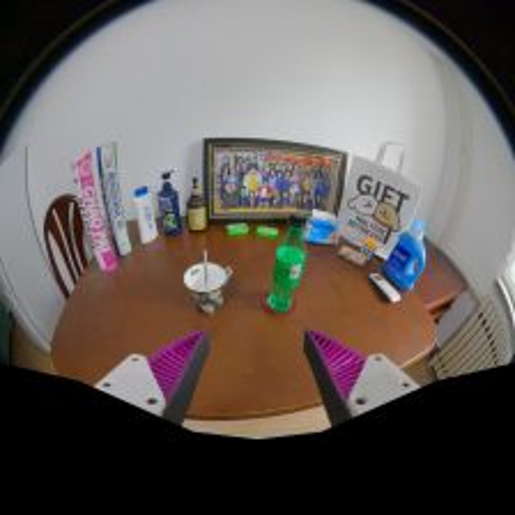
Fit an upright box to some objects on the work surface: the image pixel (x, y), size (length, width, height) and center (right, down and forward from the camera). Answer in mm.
- patterned mug: [205, 283], [101, 95, 91], [-120, 79, 462] mm

